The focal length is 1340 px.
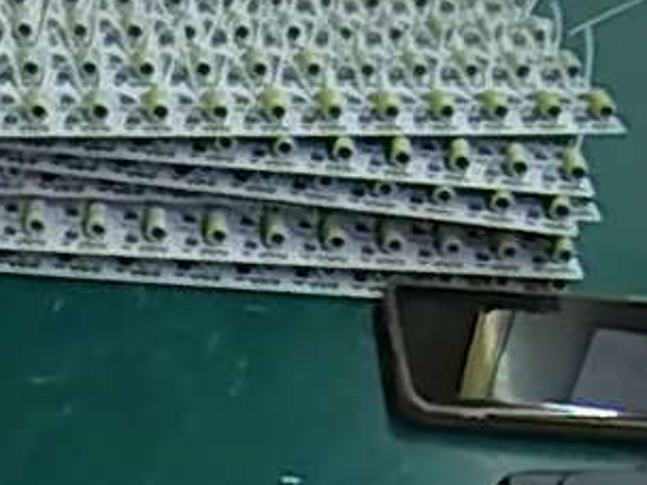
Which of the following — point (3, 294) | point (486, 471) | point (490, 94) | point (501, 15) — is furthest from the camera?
point (501, 15)

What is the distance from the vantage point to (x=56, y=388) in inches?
17.22

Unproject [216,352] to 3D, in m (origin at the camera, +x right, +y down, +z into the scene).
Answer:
(-0.038, 0.039, 0.469)

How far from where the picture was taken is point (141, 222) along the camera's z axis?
0.504 m

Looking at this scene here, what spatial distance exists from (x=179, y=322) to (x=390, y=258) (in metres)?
0.087

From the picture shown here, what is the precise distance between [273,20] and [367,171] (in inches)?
4.17

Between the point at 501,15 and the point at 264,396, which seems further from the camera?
the point at 501,15

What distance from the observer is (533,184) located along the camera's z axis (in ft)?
1.696

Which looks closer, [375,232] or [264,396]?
[264,396]

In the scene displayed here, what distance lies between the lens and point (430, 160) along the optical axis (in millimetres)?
519

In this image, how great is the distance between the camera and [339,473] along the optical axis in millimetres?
422

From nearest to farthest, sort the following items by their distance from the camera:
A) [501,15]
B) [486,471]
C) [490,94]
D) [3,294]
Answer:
[486,471], [3,294], [490,94], [501,15]

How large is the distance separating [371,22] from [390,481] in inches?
9.47

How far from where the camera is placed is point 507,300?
52.4 centimetres

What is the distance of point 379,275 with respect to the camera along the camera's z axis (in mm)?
512

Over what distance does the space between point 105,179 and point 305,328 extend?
95mm

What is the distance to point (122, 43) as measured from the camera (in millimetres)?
550

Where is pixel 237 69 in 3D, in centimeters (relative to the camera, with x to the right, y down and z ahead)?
(-3.5, -7.0, 54.5)

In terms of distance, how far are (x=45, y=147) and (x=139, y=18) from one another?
0.105 meters

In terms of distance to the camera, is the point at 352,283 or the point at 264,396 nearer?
the point at 264,396

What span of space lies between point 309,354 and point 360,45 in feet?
0.514

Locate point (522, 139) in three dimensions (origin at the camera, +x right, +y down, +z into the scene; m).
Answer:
(0.077, -0.039, 0.529)

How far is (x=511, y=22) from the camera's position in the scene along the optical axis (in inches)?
24.08
